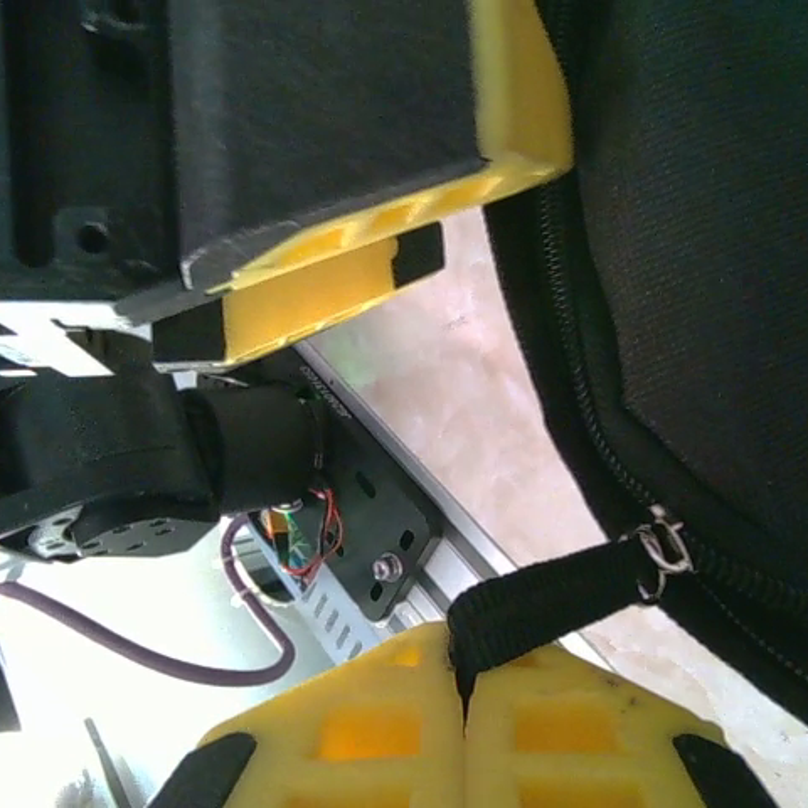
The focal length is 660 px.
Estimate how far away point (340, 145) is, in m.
0.071
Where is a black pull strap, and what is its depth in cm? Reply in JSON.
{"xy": [517, 613], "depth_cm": 8.4}
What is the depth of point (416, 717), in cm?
6.8
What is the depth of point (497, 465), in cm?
27.6
